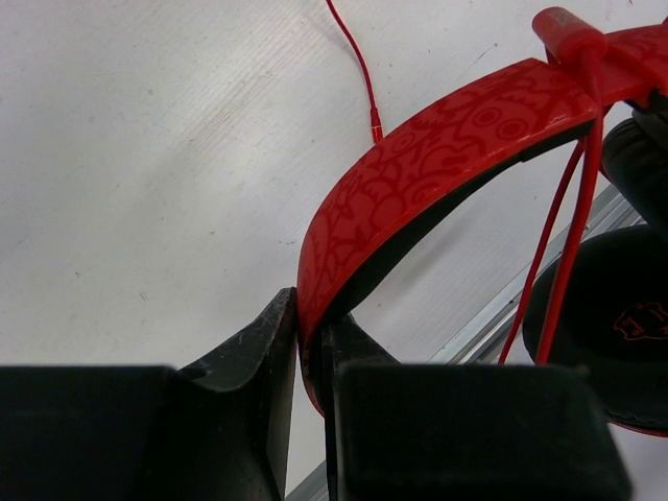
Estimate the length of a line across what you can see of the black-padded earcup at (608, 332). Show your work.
Physical span ≈ 7.3 cm
Edges: (608, 233), (608, 411)
Apparent span = 411 − 233 = 178 px
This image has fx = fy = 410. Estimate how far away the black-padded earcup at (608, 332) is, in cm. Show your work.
Distance from the camera = focal length × physical span ÷ apparent span = 410 × 7.3 ÷ 178 = 16.8 cm
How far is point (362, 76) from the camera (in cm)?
28.8
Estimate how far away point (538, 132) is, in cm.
8.0
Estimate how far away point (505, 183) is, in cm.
32.6
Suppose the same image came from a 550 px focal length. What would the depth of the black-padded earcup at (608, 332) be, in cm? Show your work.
Distance from the camera = focal length × physical span ÷ apparent span = 550 × 7.3 ÷ 178 = 22.6 cm
